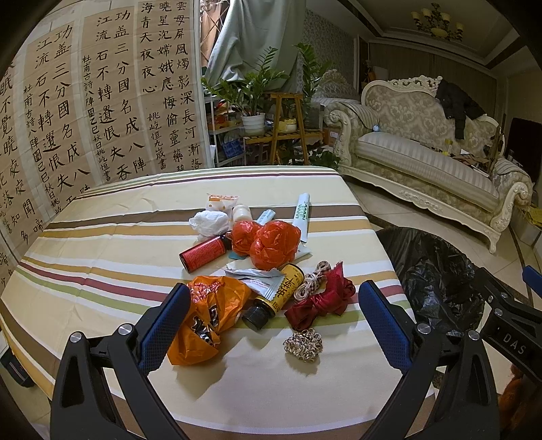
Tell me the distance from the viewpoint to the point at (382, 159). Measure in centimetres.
approximately 134 centimetres

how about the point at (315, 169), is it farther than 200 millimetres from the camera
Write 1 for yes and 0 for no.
1

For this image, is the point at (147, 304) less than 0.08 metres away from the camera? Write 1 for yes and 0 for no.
0

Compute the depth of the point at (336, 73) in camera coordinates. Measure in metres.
approximately 2.87 metres

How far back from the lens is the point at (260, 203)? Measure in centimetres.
approximately 33 centimetres

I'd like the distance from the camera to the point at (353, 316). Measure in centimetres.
approximately 17 centimetres

